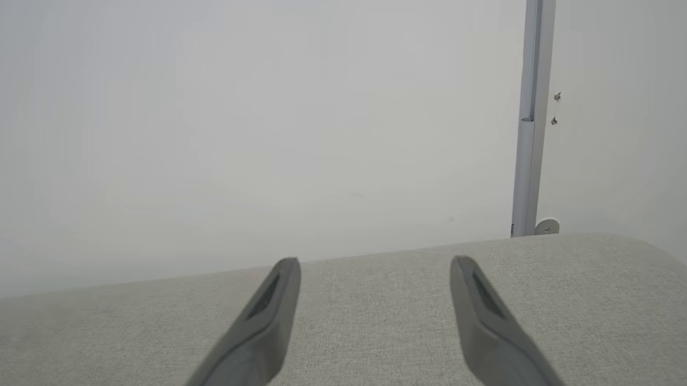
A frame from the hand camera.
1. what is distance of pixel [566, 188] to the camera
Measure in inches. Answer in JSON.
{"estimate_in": 25.6}
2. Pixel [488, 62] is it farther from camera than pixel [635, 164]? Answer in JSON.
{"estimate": false}
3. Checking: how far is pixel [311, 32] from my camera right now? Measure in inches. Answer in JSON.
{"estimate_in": 19.7}
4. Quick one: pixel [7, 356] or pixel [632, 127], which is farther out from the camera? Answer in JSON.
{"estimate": "pixel [632, 127]"}
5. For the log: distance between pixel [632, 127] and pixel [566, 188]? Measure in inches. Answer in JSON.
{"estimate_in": 5.7}
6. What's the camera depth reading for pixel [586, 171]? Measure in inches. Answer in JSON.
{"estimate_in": 25.1}
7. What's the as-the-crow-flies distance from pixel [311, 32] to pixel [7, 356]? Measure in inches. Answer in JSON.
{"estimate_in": 19.6}
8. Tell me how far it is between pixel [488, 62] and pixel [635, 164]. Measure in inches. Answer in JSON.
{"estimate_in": 14.4}
